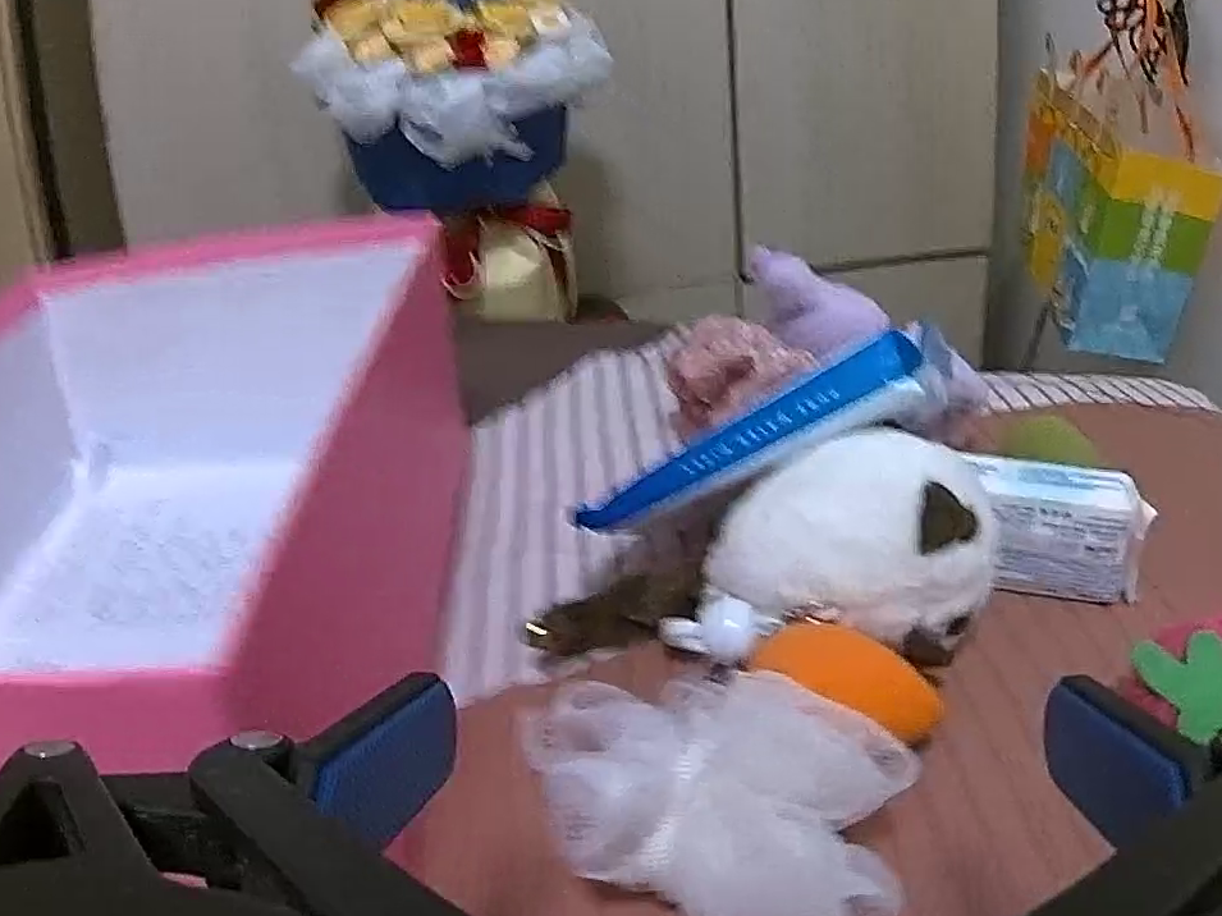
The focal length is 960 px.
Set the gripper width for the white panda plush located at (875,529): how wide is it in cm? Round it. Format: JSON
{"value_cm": 8}

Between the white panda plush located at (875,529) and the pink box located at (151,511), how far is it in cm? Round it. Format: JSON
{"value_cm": 32}

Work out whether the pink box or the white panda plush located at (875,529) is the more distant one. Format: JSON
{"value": "pink box"}

